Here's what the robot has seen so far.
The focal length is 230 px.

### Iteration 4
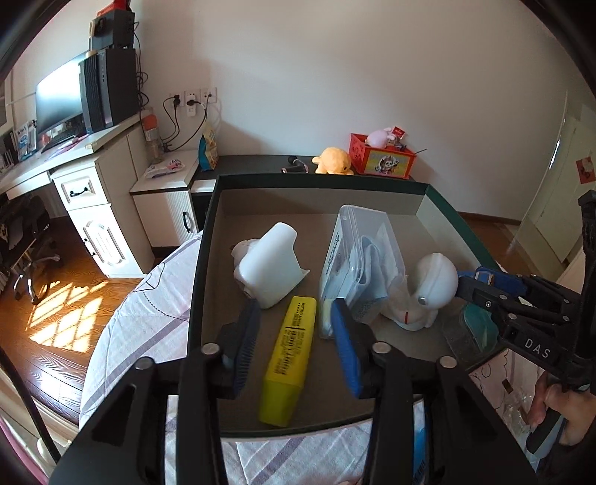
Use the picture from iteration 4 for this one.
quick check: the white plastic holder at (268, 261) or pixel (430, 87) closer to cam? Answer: white plastic holder at (268, 261)

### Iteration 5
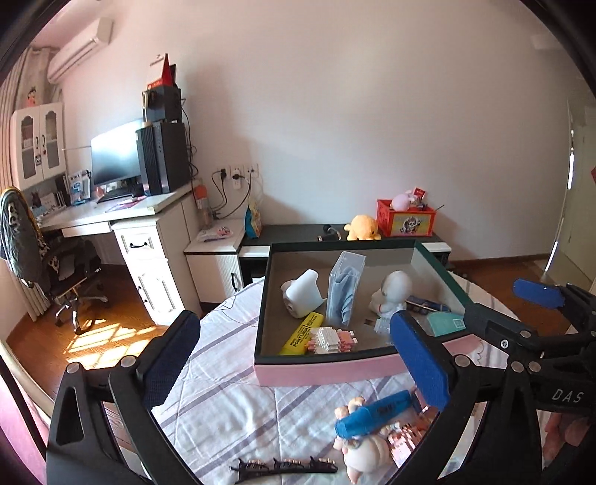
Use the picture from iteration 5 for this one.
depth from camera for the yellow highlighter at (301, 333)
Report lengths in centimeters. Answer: 26.8
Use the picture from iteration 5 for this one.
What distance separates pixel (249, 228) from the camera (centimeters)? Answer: 122.7
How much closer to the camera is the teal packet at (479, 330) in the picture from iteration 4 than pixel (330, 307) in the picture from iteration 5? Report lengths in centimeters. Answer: 14.2
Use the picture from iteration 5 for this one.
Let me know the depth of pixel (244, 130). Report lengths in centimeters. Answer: 116.8
